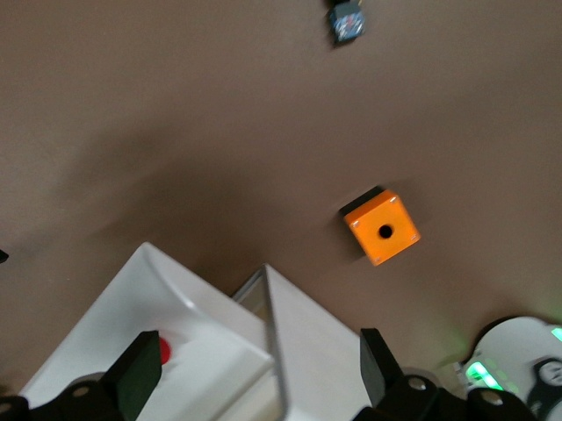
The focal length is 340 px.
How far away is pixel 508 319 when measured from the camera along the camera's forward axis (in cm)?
60.7

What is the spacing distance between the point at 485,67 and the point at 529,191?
0.688ft

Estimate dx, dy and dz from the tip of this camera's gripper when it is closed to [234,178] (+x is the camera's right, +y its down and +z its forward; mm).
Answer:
(-58, -108, 324)

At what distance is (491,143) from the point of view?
502 millimetres

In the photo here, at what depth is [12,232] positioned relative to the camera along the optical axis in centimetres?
48.1

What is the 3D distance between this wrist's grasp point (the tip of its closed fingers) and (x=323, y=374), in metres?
0.22

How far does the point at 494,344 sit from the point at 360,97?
480mm

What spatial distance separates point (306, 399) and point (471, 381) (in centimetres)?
47.9

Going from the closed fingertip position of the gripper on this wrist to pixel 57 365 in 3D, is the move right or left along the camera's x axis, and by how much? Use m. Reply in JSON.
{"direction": "left", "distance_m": 0.194}

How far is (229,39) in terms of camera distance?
432 mm

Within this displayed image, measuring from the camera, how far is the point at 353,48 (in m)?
0.45

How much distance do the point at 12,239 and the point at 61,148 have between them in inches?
6.14

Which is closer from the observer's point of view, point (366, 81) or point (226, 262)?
point (366, 81)

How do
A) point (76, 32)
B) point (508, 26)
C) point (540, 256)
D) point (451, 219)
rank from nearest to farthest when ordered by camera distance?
1. point (76, 32)
2. point (508, 26)
3. point (451, 219)
4. point (540, 256)

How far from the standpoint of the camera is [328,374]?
362 millimetres

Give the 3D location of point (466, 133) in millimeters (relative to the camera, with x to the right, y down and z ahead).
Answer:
(269, -115, 494)

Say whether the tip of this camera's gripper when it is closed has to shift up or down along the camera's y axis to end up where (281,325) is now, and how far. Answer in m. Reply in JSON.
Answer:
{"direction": "down", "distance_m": 0.065}

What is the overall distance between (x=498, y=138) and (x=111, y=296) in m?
0.55

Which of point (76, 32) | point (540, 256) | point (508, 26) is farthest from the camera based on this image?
point (540, 256)

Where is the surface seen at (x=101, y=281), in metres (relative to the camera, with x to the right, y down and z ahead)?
(-0.278, 0.108, 0.517)

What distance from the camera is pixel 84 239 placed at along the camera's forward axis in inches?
19.49

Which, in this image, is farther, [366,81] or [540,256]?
[540,256]

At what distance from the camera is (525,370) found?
0.53 metres

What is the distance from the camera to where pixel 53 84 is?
16.95 inches

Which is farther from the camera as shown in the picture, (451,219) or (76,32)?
(451,219)

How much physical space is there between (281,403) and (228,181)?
11.91 inches

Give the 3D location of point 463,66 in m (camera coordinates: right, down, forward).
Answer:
(0.248, -0.201, 0.464)
